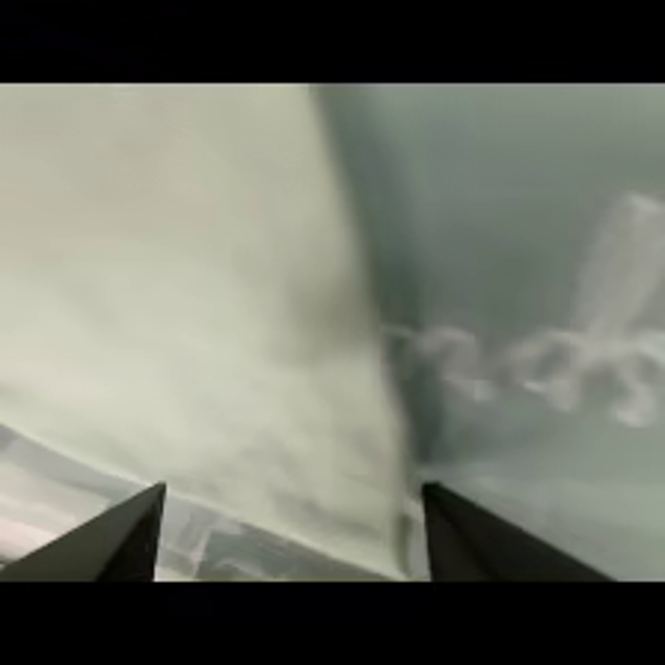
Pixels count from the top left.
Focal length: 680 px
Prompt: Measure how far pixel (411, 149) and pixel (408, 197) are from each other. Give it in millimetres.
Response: Around 10mm.

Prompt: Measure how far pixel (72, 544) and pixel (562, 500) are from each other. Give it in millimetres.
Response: Around 123mm.

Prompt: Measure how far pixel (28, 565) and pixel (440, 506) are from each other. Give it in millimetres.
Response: Around 102mm.

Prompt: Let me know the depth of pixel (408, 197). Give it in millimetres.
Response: Roughly 136mm from the viewpoint.

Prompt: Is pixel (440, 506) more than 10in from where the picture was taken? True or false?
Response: False.

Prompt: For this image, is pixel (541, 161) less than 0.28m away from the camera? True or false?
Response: True.

